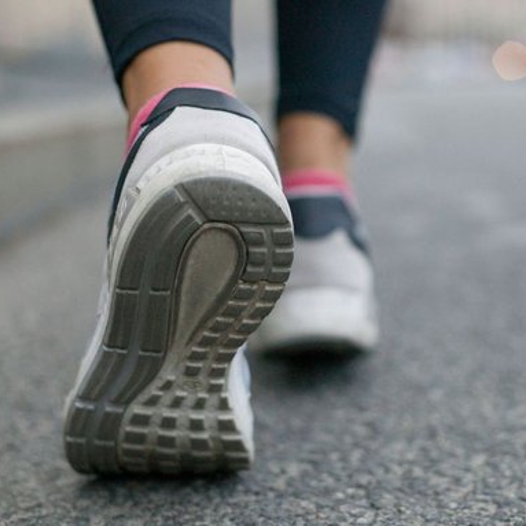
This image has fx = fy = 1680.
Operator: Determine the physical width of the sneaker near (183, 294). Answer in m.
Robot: 0.079 meters
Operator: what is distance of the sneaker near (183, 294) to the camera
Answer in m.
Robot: 0.801 meters
